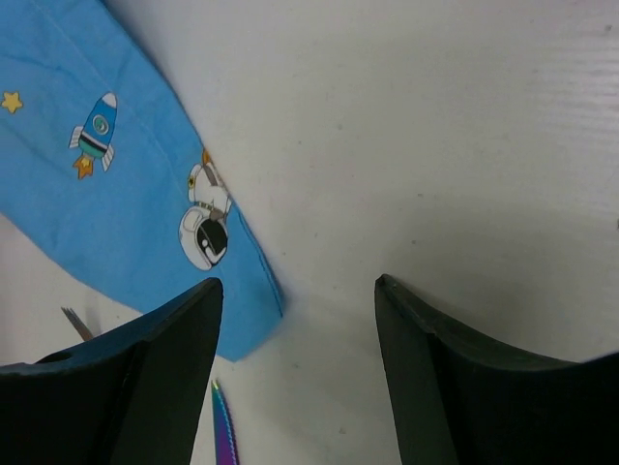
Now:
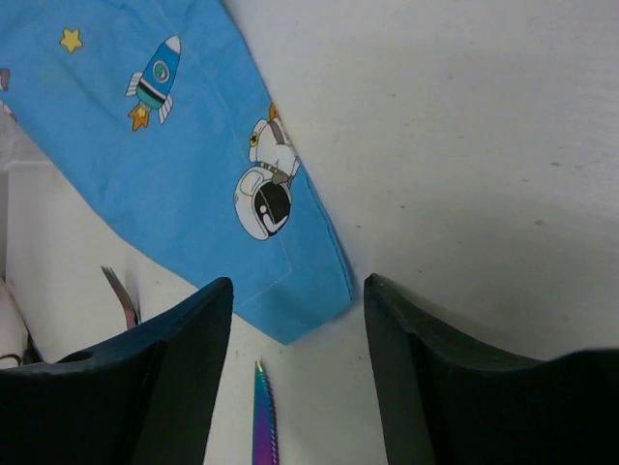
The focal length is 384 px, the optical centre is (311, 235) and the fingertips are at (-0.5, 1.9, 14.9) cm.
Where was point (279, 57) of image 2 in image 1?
[207, 108]
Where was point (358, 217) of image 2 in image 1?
[282, 246]
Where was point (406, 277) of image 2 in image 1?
[325, 294]
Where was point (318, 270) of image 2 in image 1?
[255, 293]
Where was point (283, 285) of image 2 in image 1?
[228, 308]
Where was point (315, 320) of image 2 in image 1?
[257, 337]
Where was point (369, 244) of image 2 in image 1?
[293, 268]
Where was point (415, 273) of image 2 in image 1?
[331, 290]
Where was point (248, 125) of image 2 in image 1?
[185, 169]
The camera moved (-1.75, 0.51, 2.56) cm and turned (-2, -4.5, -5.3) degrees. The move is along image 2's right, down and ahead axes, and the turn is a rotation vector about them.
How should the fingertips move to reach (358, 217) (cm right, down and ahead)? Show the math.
In image 1: (282, 246)
Lens distortion: small
Corrected for the turn = (282, 246) rotated by (2, 4.5, 5.3) degrees = (312, 231)
Disparity in x = 312 - 358 = -46 px
Pixels from centre = 312 - 311 = 1 px
Depth = (focal length * move right - pixels from centre * move ahead) / disparity = (384 * (-1.75) - 1 * 2.56) / (-46) = (-672 - 2.56) / (-46) = -674.56 / (-46) = 14.7 cm
Right of the camera = (x - centre x) * depth / focal length = (358 - 311) * 14.7 / 384 = 1.8 cm
Down from the camera = (y - centre y) * depth / focal length = (217 - 235) * 14.7 / 384 = -0.7 cm
From the fingertips = (right, down, depth) - fingertips = (1.8, -0.7, 14.7) - (-0.5, 1.9, 14.9) = (2.3, -2.6, -0.2) cm
Would closing now pinch that exact spot? no
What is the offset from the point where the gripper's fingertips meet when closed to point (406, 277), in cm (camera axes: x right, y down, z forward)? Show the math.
In image 1: (325, 294)
Lens distortion: small
Corrected for the turn = (325, 294) rotated by (2, 4.5, 5.3) degrees = (350, 283)
Disparity in x = 350 - 406 = -56 px
Pixels from centre = 350 - 311 = 39 px
Depth = (focal length * move right - pixels from centre * move ahead) / disparity = (384 * (-1.75) - 39 * 2.56) / (-56) = (-672 - 99.84) / (-56) = -771.84 / (-56) = 13.8 cm
Right of the camera = (x - centre x) * depth / focal length = (406 - 311) * 13.8 / 384 = 3.4 cm
Down from the camera = (y - centre y) * depth / focal length = (277 - 235) * 13.8 / 384 = 1.5 cm
From the fingertips = (right, down, depth) - fingertips = (3.4, 1.5, 13.8) - (-0.5, 1.9, 14.9) = (3.9, -0.4, -1.1) cm
Would closing now pinch that exact spot? maybe
